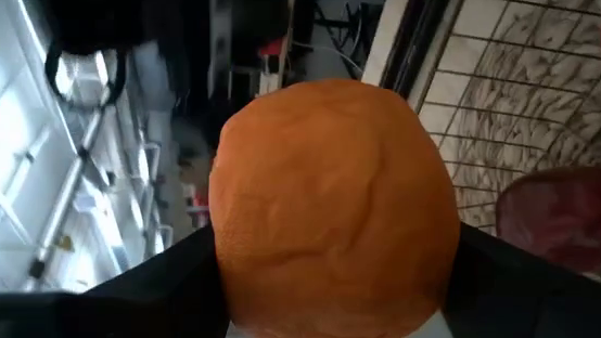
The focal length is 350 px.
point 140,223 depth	508 cm
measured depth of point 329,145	7 cm
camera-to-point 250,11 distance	18 cm
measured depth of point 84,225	416 cm
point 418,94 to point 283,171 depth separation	46 cm
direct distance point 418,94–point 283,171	51 cm
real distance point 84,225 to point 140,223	96 cm
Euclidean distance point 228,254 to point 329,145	3 cm
